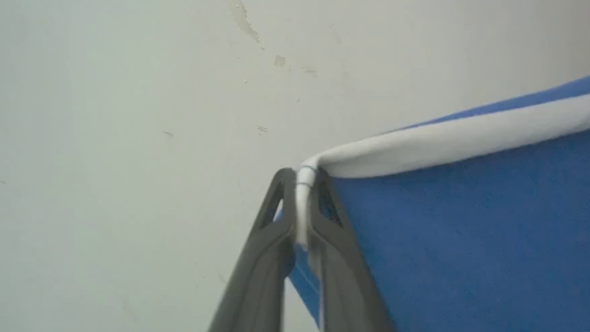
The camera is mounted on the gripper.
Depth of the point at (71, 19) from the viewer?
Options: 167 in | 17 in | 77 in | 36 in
17 in
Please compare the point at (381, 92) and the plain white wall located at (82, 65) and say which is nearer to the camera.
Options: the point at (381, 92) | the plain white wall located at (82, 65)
the plain white wall located at (82, 65)
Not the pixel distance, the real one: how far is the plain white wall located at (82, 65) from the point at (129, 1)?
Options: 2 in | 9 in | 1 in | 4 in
4 in
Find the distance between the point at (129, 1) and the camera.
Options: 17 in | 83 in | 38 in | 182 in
17 in
